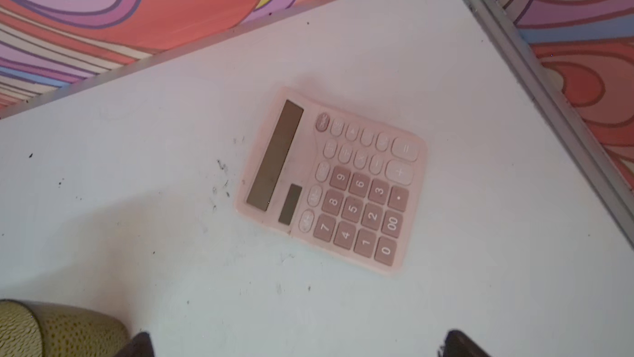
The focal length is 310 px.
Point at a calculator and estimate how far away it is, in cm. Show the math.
Position in the image: (333, 170)
Edge pixels: (251, 150), (415, 210)
Span in pixels = sqrt((415 - 251)**2 + (210 - 150)**2) = 175 px
True span ~ 14.6 cm
Depth = focal length * true span / span in pixels = 310 * 14.6 / 175 = 25.9 cm
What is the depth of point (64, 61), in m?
0.38
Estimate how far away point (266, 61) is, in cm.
34.9
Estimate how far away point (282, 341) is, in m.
0.25
